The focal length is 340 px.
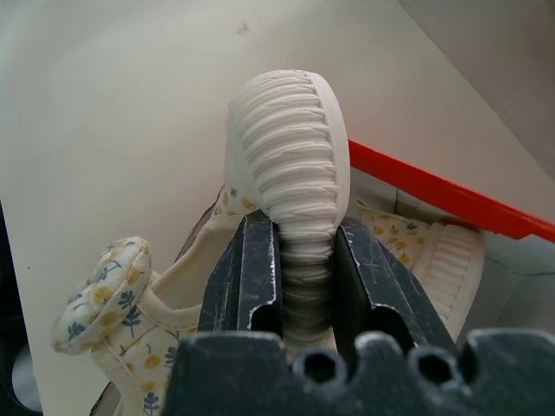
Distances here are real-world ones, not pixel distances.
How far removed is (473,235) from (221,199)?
4.35 inches

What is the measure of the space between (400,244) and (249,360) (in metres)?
0.128

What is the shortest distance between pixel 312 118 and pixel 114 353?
0.113 meters

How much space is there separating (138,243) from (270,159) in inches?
2.95

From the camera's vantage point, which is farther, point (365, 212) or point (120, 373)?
point (365, 212)

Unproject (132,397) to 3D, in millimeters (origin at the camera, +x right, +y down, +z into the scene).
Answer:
(-54, 73, 131)

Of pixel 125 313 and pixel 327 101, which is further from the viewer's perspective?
pixel 125 313

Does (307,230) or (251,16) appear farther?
(251,16)

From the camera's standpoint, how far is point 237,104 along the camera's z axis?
0.094 meters

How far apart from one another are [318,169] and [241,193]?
0.106ft

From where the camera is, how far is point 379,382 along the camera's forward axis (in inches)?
2.13

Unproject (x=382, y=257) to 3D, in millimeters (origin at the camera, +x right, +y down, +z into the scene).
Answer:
(22, 10, 69)

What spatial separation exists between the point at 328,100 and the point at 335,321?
0.054 meters

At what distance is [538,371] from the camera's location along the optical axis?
0.052m

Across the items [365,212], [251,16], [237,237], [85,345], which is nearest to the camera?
[237,237]

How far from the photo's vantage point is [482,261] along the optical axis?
0.145 meters

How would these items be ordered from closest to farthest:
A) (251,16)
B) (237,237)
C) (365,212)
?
1. (237,237)
2. (365,212)
3. (251,16)

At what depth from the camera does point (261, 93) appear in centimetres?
9.0

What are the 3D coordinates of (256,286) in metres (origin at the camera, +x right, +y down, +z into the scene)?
(-0.003, 0.014, 0.063)

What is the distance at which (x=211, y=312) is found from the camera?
0.061 meters

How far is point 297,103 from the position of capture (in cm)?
8.5

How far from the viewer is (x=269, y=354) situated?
55 millimetres

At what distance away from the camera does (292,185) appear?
0.079m
